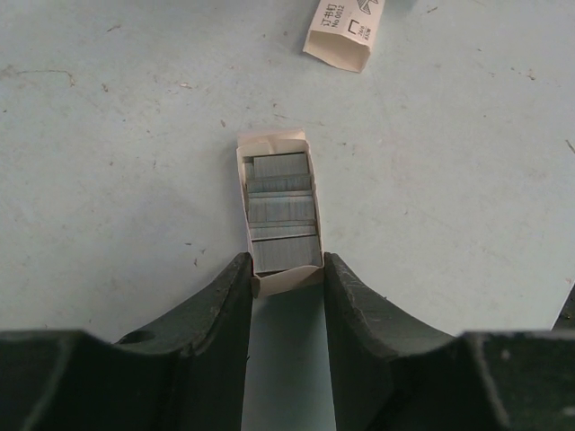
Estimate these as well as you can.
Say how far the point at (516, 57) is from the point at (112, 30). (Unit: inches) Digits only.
8.0
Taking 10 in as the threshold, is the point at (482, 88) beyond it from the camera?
no
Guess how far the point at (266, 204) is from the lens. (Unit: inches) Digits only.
6.0
